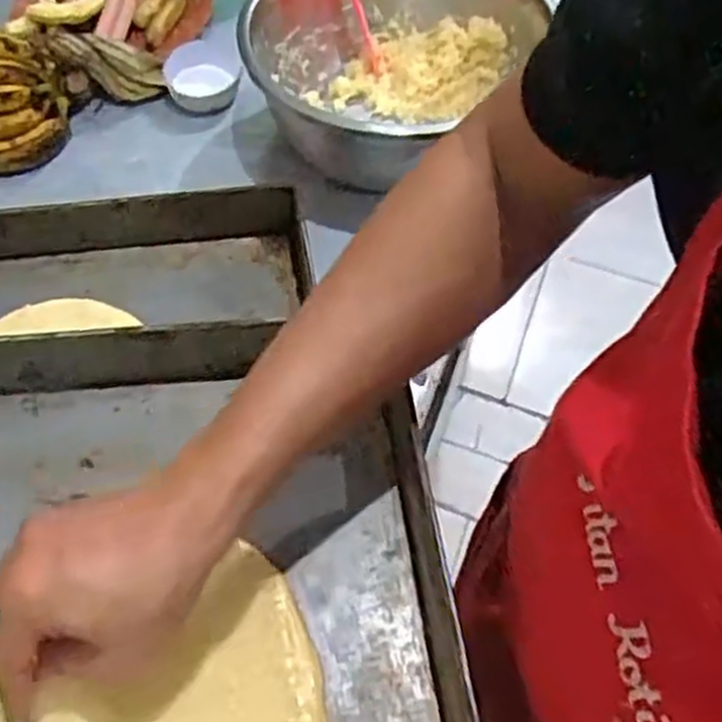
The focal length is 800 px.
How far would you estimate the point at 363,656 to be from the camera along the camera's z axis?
1.612 feet

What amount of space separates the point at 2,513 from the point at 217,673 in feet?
0.581

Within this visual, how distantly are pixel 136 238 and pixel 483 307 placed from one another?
373mm

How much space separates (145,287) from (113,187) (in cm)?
13.5

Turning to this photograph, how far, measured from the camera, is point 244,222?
2.301 ft

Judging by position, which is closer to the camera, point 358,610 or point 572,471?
point 572,471

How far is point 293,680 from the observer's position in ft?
1.544

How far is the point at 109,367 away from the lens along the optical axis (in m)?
0.546

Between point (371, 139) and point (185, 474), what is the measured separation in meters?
0.362

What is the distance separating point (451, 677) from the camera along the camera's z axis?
19.23 inches

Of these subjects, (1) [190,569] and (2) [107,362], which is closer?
(1) [190,569]

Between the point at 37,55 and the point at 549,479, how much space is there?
645mm

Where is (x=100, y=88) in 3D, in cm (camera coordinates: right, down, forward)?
(-27.3, -28.6, 79.1)

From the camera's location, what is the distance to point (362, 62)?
0.834m

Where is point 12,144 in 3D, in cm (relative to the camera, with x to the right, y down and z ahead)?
(-34.2, -21.2, 73.7)

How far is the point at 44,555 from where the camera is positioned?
0.392 meters

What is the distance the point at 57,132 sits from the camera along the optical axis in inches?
29.56

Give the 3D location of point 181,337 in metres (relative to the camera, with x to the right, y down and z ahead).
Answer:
(-0.121, -0.017, 0.532)

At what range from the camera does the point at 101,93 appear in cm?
79.4

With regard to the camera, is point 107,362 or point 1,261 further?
point 1,261

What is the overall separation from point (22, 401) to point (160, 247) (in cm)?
21.0

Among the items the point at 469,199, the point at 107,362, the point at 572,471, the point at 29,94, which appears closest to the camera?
the point at 572,471

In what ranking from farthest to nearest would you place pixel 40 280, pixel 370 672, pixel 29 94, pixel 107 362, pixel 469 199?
pixel 29 94, pixel 40 280, pixel 107 362, pixel 370 672, pixel 469 199
